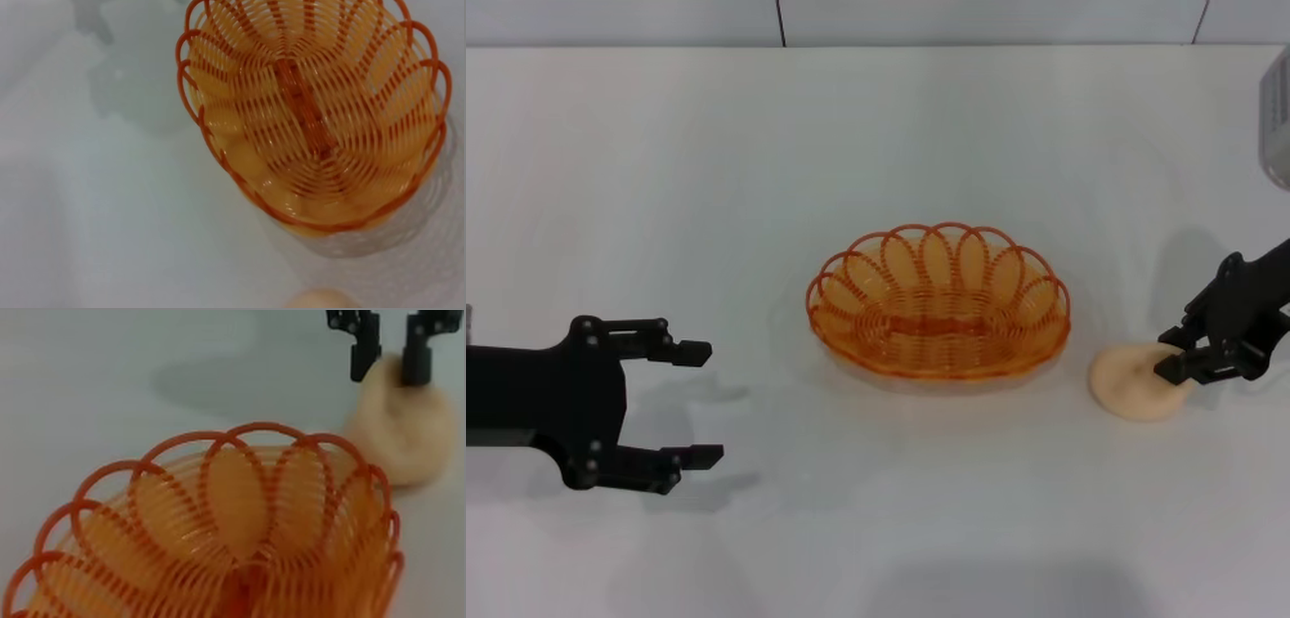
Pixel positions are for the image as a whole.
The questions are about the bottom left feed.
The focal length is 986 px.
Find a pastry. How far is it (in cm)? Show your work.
Position in the image: (408, 427)
Endpoints: (359, 393), (448, 461)
Apparent size = √((448 - 359)² + (461 - 393)²) = 112 px
Actual size ≈ 5.0 cm
Depth = focal length × actual size / apparent size = 986 × 5.0 / 112 = 44.0 cm
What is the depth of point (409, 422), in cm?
43.5
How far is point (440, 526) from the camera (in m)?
0.430
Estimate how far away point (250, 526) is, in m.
0.422
